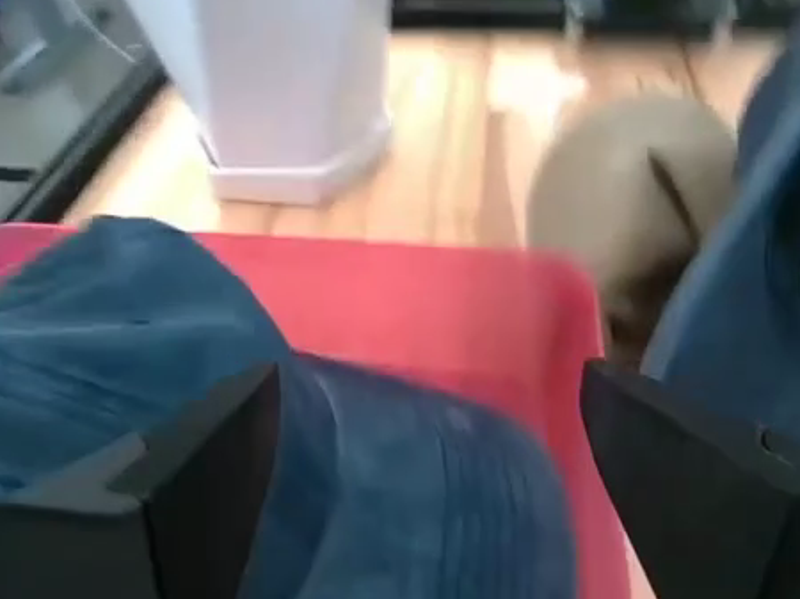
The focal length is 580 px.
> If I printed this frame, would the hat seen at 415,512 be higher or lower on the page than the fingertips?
lower
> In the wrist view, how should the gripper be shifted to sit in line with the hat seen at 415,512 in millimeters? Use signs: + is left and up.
(+1, -59)
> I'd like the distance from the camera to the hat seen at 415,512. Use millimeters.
161
